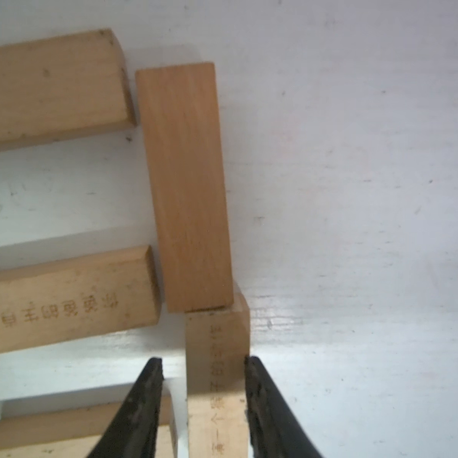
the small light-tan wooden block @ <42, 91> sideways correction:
4.9 centimetres left
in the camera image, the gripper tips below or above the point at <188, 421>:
above
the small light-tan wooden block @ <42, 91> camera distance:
7.7 centimetres
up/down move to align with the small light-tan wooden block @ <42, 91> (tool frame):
8.7 centimetres up
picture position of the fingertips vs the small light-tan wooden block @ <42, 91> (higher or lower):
lower
